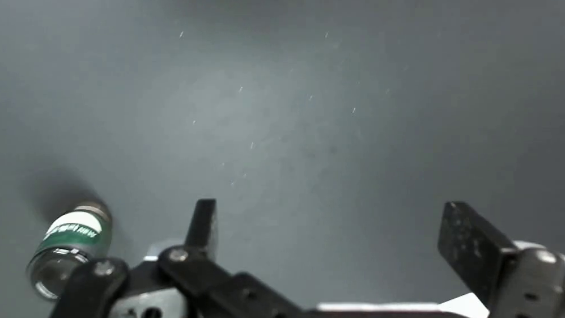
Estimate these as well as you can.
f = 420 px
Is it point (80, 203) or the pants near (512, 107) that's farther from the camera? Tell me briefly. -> No pants in view, so I can't say.
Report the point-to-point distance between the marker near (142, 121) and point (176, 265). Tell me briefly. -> This photo doesn't show any marker.
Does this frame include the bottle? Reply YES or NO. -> YES
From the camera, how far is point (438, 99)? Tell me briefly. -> The camera is separated from point (438, 99) by 526 mm.
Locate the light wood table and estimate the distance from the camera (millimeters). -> I can't see the light wood table here.
